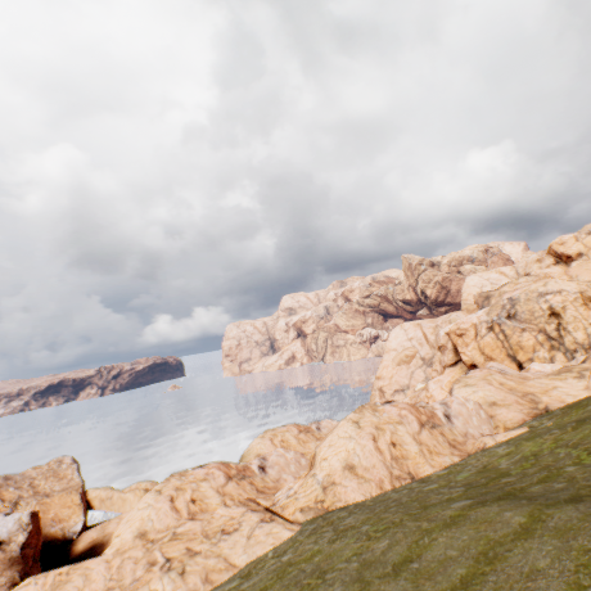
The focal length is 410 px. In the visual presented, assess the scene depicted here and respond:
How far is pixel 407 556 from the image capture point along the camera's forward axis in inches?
546

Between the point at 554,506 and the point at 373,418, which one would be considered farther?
the point at 373,418

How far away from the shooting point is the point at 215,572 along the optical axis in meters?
21.5

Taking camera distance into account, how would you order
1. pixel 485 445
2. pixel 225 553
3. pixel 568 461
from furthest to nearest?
pixel 485 445
pixel 225 553
pixel 568 461

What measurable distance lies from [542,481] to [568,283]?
2158 inches

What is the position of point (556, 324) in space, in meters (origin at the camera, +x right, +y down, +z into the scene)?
(39.03, 4.41, 58.07)

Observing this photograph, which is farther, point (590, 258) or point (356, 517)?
point (590, 258)

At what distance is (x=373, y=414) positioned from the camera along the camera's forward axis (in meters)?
33.1

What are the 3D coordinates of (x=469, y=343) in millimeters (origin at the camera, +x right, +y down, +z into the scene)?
(29879, 8336, 67823)

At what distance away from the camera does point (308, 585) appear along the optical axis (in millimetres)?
15545

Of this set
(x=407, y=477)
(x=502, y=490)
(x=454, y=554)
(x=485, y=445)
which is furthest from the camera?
(x=485, y=445)

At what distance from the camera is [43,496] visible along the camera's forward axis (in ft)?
199

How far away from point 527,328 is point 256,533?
52.5m

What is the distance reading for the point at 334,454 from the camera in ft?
99.7

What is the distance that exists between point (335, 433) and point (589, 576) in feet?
79.1

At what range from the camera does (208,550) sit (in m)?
23.3

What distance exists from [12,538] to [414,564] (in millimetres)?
36181

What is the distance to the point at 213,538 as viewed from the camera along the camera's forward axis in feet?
78.4

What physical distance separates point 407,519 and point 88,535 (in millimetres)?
40339

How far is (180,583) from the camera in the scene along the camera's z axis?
21008 millimetres

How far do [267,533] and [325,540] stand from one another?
17.5 feet

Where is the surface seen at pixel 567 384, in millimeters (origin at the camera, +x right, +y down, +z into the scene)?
(28411, 9385, 40637)

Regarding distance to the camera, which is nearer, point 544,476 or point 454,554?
point 454,554
